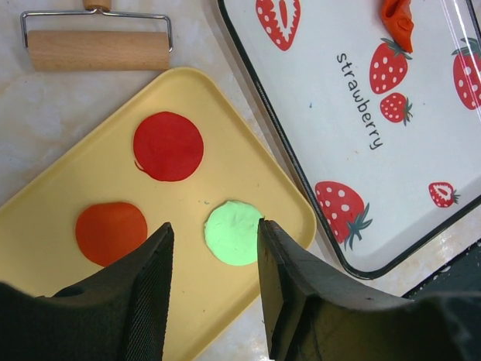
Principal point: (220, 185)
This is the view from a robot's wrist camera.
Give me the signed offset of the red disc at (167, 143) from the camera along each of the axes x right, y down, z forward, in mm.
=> -47, -38, 300
